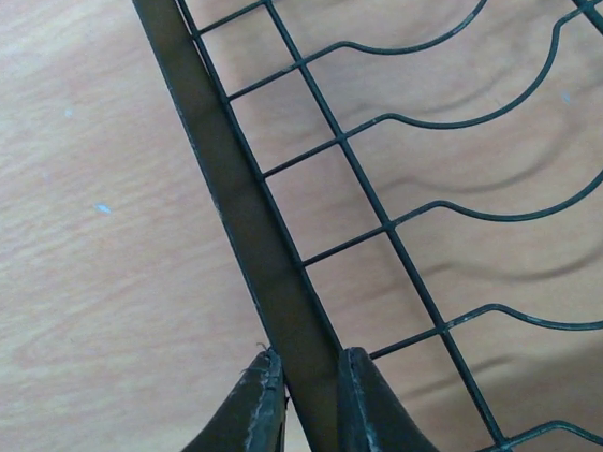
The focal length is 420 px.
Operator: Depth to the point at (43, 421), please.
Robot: 18.7 centimetres
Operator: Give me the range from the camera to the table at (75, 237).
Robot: 20.2 centimetres
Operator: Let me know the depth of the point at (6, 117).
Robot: 23.1 centimetres
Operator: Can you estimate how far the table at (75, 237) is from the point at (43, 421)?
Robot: 8.3 centimetres
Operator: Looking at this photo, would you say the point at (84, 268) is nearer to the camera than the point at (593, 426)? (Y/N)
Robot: N
